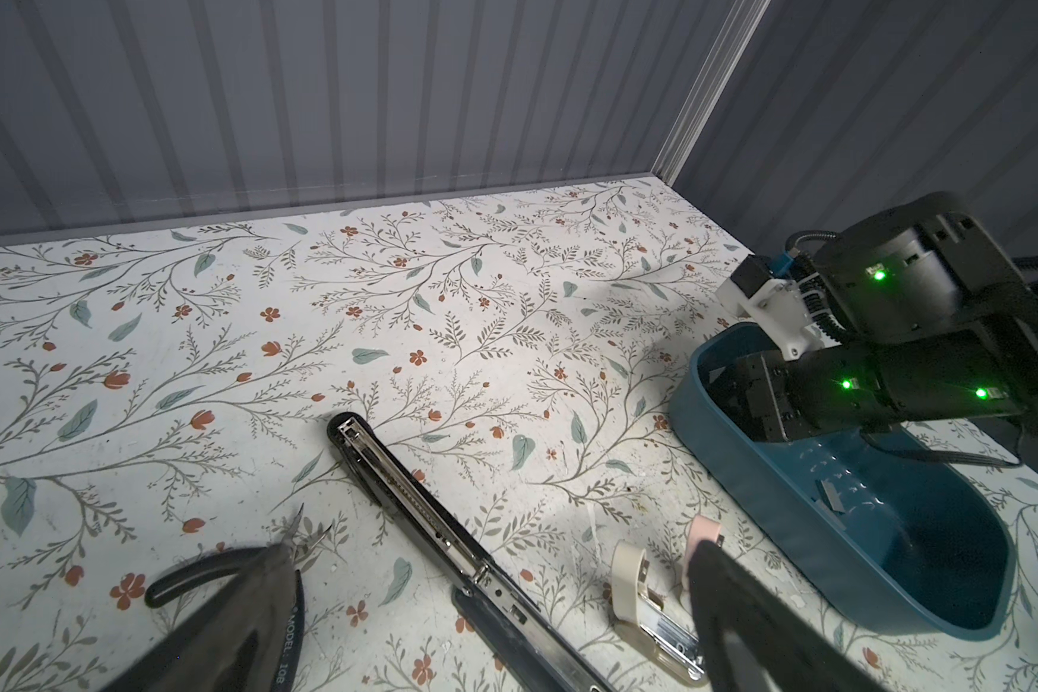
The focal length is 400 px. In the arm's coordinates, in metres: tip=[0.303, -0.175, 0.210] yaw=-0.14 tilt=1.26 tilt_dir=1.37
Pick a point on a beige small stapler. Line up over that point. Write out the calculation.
Beige small stapler: pixel (635, 584)
Spot straight below the gripper: (424, 684)
Error right in the image ≈ 0.111 m
Error up in the image ≈ 0.036 m
Image right, in the arm's axes = (cos(yaw), sin(yaw)) = (cos(-0.14), sin(-0.14)) = (0.990, -0.140)
Image up, in the arm's axes = (-sin(yaw), cos(yaw)) = (0.140, 0.990)
Move = error right * image right + error up * image up = 0.111 * (0.990, -0.140) + 0.036 * (0.140, 0.990) = (0.115, 0.020) m
New position = tip + move = (0.303, -0.175) + (0.115, 0.020) = (0.418, -0.155) m
Length of the move = sqrt(0.115^2 + 0.020^2) = 0.117 m
Lined up before the move (within 0.02 m)? 0.117 >= 0.02, so no
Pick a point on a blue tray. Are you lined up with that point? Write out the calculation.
Blue tray: pixel (721, 435)
Spot straight below the gripper: (424, 684)
Error right in the image ≈ 0.227 m
Error up in the image ≈ 0.146 m
Image right, in the arm's axes = (cos(yaw), sin(yaw)) = (cos(-0.14), sin(-0.14)) = (0.990, -0.140)
Image up, in the arm's axes = (-sin(yaw), cos(yaw)) = (0.140, 0.990)
Move = error right * image right + error up * image up = 0.227 * (0.990, -0.140) + 0.146 * (0.140, 0.990) = (0.245, 0.113) m
New position = tip + move = (0.303, -0.175) + (0.245, 0.113) = (0.548, -0.062) m
Length of the move = sqrt(0.245^2 + 0.113^2) = 0.270 m
Lined up (within 0.02 m)? 0.270 >= 0.02, so no
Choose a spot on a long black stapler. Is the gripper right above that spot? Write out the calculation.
Long black stapler: pixel (413, 498)
Spot straight below the gripper: (424, 684)
Error right in the image ≈ -0.019 m
Error up in the image ≈ 0.089 m
Image right, in the arm's axes = (cos(yaw), sin(yaw)) = (cos(-0.14), sin(-0.14)) = (0.990, -0.140)
Image up, in the arm's axes = (-sin(yaw), cos(yaw)) = (0.140, 0.990)
Move = error right * image right + error up * image up = -0.019 * (0.990, -0.140) + 0.089 * (0.140, 0.990) = (-0.006, 0.091) m
New position = tip + move = (0.303, -0.175) + (-0.006, 0.091) = (0.297, -0.084) m
Length of the move = sqrt((-0.006)^2 + 0.091^2) = 0.091 m
Lined up (within 0.02 m)? 0.091 >= 0.02, so no
